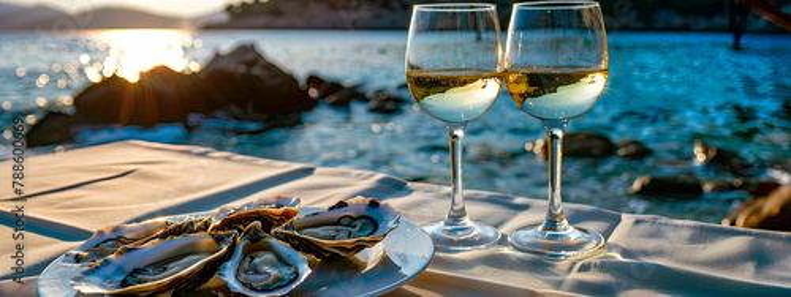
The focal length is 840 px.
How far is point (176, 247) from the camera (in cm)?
50.9
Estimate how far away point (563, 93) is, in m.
0.650
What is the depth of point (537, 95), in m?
0.648
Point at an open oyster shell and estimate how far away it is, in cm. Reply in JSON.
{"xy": [340, 228], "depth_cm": 55.6}
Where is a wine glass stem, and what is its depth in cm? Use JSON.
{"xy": [554, 176], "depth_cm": 66.8}
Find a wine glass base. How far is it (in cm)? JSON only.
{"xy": [557, 242], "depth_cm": 63.8}
